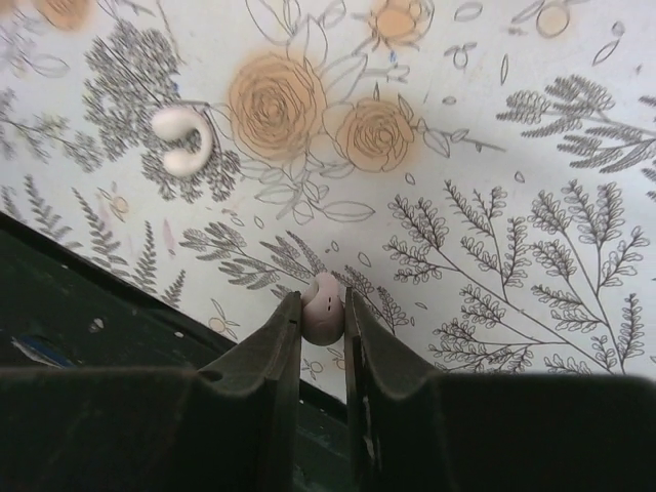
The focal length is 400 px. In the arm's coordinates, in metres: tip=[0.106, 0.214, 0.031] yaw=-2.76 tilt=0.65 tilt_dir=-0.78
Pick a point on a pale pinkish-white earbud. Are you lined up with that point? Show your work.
Pale pinkish-white earbud: pixel (322, 330)
Spot straight below the gripper: (324, 302)
Gap right in the image ~ 0.004 m
Gap up in the image ~ -0.004 m
Image right, in the arm's axes = (cos(yaw), sin(yaw)) = (cos(-2.76), sin(-2.76)) = (-0.928, -0.372)
Image up, in the arm's axes = (-sin(yaw), cos(yaw)) = (0.372, -0.928)
Move = gap right * image right + gap up * image up = 0.004 * (-0.928, -0.372) + (-0.004) * (0.372, -0.928) = (-0.005, 0.002) m
Goal = tip + move = (0.106, 0.214) + (-0.005, 0.002) = (0.101, 0.216) m
Distance to move = sqrt((-0.005)**2 + 0.002**2) = 0.005 m
Lined up (within 0.02 m)? 0.005 < 0.02, so yes
